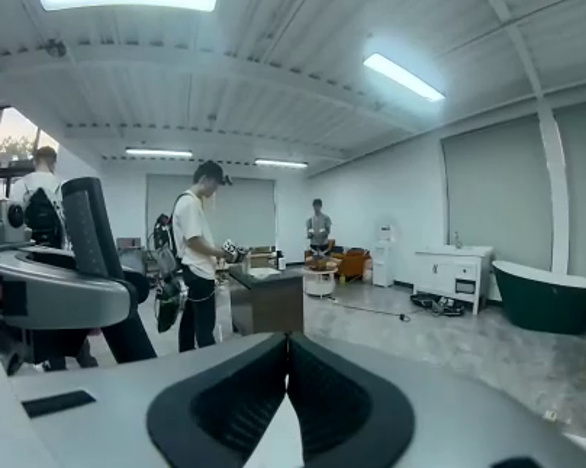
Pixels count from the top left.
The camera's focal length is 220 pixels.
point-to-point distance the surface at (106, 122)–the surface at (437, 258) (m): 5.52
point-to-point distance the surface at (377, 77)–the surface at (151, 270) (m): 5.71
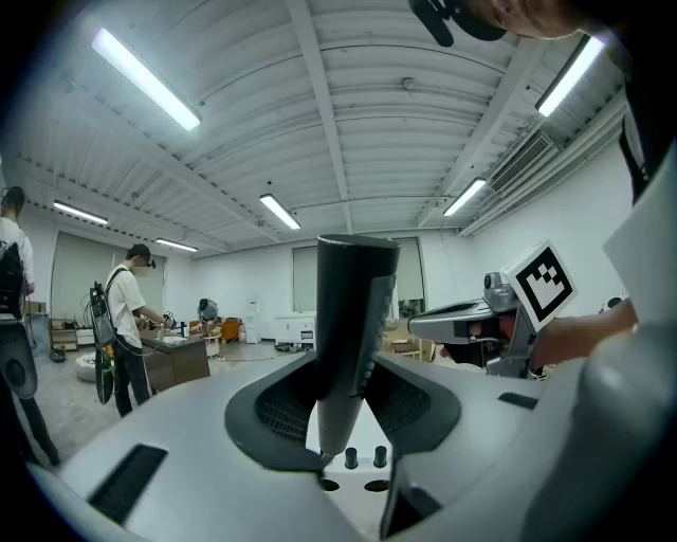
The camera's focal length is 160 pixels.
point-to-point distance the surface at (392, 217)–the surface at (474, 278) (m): 2.67
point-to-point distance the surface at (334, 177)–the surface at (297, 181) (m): 0.57
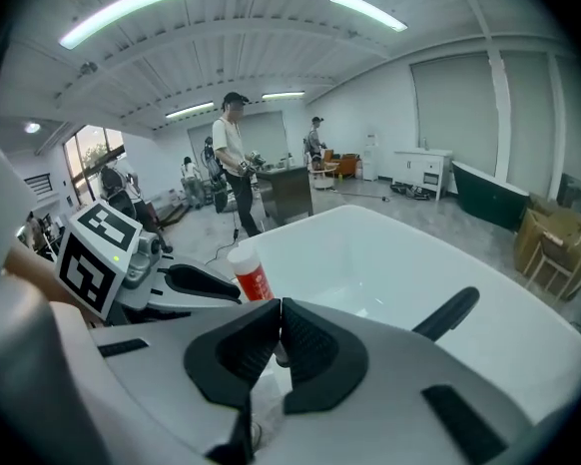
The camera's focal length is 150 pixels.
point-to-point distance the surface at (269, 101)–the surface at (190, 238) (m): 4.78
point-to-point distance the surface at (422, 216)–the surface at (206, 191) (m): 5.86
